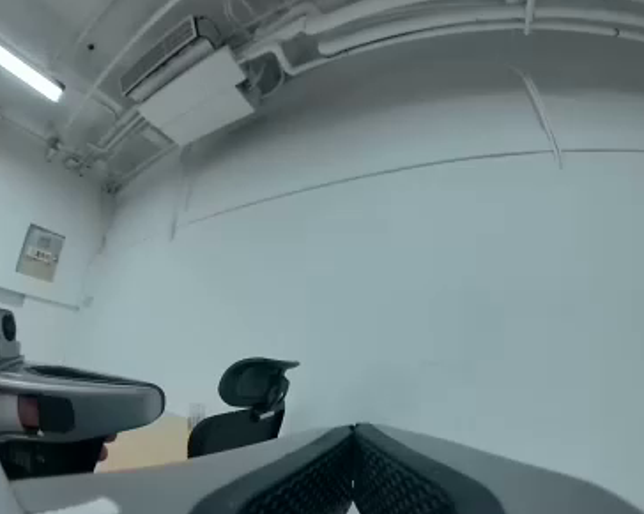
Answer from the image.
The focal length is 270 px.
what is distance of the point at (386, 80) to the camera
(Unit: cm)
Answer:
Roughly 172.2 centimetres
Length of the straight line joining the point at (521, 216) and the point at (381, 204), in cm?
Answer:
Roughly 66.2 centimetres
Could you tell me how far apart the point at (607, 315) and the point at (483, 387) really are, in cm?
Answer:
Roughly 57.8 centimetres
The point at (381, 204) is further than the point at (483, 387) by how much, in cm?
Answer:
Roughly 52.9 centimetres
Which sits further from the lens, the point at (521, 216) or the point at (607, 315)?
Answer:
The point at (521, 216)
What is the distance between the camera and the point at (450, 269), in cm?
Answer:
Roughly 104.1 centimetres
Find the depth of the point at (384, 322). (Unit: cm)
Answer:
Roughly 109.0 centimetres
